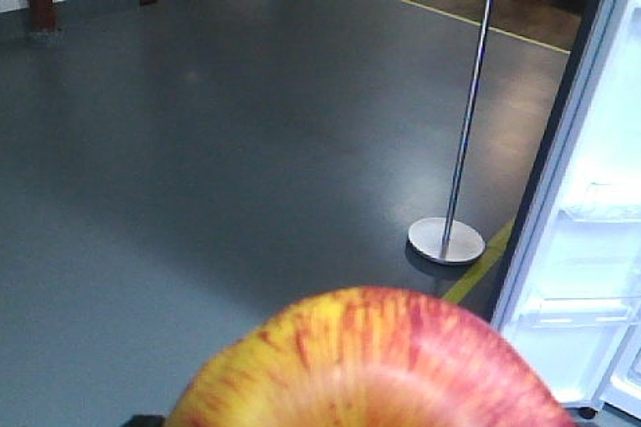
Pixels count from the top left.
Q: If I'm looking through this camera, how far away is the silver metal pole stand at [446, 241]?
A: Depth: 225.6 cm.
